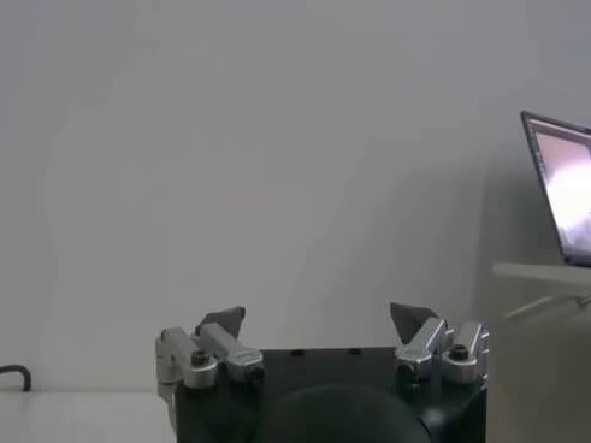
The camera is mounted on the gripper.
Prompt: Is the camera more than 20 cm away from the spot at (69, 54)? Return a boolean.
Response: True

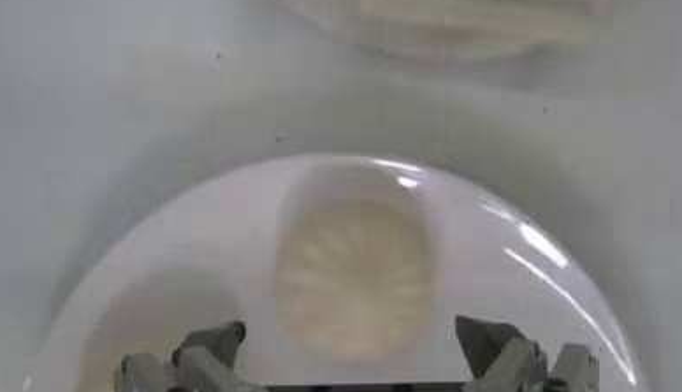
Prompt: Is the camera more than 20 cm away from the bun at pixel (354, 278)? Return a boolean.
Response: True

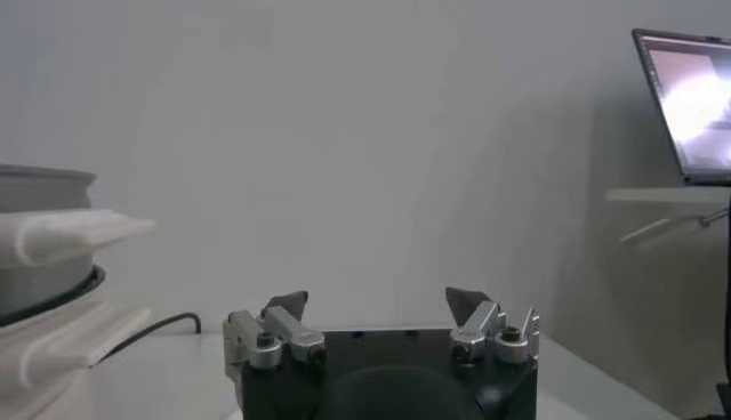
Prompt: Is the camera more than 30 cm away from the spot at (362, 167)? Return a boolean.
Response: True

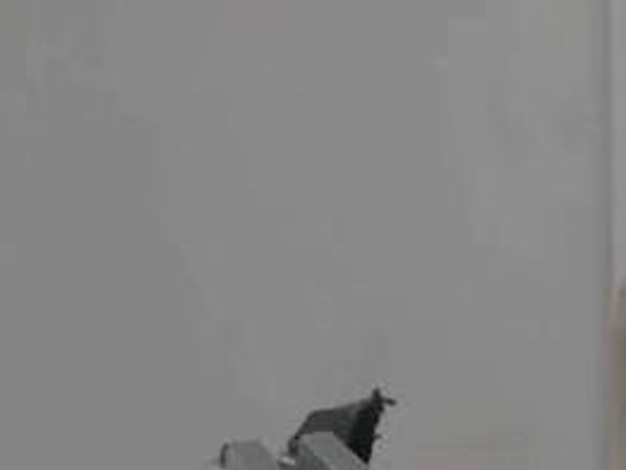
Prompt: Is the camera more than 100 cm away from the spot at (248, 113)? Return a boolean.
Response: False

